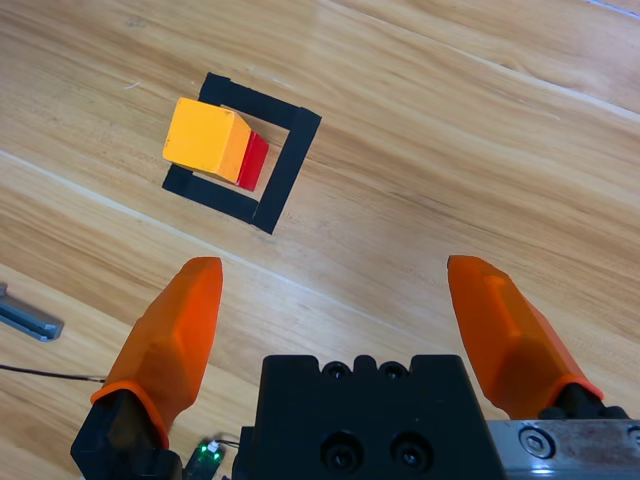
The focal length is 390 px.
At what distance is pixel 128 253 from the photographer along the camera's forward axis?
13.02 inches

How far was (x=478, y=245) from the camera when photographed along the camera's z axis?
30.3cm

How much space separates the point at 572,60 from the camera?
0.29m

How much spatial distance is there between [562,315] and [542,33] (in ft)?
0.71

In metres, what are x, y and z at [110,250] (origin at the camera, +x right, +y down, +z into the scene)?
(-0.179, 0.002, 0.332)

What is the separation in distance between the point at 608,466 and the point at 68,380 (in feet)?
1.27

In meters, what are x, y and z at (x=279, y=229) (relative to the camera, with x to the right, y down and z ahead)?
(-0.033, -0.015, 0.318)

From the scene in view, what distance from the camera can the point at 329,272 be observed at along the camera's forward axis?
1.030 feet

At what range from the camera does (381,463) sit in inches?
2.48

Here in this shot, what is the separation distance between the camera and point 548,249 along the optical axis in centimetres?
29.7

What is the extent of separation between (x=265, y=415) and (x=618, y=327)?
0.33 m

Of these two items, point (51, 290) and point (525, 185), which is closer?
point (525, 185)

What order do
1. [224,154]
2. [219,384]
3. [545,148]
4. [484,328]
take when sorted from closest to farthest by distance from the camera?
[484,328] → [224,154] → [545,148] → [219,384]

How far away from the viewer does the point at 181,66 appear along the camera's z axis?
0.32 meters

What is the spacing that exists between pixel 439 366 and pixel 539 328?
0.04 meters

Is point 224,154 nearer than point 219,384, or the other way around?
point 224,154

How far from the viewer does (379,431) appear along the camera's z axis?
0.07 m

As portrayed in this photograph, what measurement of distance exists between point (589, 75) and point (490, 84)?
2.84 inches

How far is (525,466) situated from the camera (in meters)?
0.07

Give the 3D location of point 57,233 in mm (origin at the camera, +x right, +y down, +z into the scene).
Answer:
(-228, -13, 337)

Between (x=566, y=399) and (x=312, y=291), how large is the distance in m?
0.24

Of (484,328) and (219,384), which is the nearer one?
(484,328)

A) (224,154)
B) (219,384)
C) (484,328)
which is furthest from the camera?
(219,384)
